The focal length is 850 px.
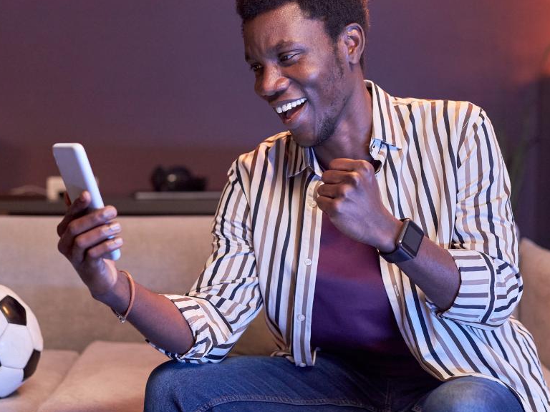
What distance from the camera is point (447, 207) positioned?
165cm

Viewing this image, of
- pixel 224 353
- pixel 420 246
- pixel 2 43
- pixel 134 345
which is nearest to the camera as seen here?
pixel 420 246

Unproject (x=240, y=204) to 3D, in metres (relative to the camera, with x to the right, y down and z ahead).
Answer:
(-0.07, 0.00, 1.81)

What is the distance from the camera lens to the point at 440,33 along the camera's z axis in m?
3.56

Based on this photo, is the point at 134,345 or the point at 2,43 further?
the point at 2,43

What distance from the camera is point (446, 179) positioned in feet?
5.45

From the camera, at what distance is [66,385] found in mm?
1973

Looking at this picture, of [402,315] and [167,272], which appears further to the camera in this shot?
[167,272]

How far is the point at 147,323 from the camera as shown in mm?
1485

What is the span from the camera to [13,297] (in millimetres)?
2023

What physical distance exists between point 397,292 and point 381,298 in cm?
3

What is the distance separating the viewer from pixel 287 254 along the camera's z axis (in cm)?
172

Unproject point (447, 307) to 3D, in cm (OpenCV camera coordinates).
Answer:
(29, 17, 148)

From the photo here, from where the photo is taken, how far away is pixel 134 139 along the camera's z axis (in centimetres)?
351

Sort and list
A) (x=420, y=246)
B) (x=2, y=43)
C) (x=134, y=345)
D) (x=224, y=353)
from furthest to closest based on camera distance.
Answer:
(x=2, y=43)
(x=134, y=345)
(x=224, y=353)
(x=420, y=246)

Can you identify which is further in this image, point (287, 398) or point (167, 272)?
point (167, 272)

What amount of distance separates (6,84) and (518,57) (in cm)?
212

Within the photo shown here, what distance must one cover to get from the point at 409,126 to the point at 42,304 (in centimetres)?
126

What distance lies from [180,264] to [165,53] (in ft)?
4.32

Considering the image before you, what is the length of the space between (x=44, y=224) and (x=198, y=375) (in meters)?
1.14

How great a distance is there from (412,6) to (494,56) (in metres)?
0.39

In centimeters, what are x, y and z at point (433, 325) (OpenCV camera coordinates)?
(29, 22, 158)

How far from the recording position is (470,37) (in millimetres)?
3573
